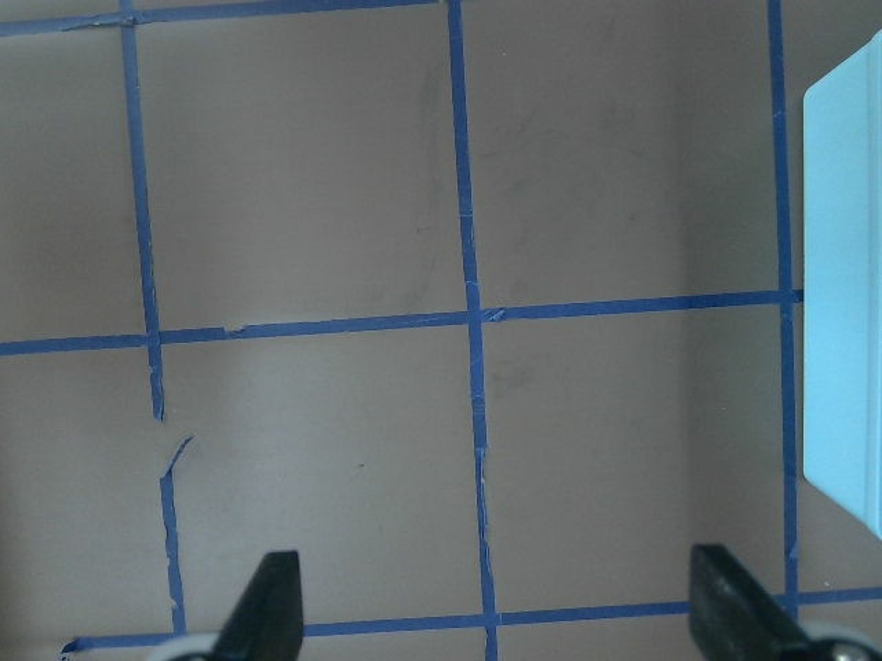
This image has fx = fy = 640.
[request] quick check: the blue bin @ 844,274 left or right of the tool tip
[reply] right
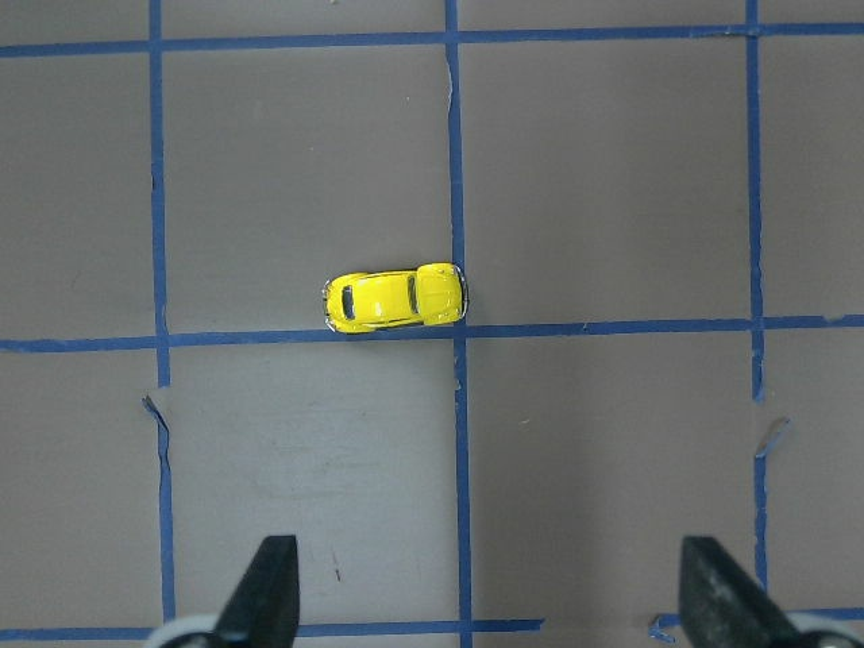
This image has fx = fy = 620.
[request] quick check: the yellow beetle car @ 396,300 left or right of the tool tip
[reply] left
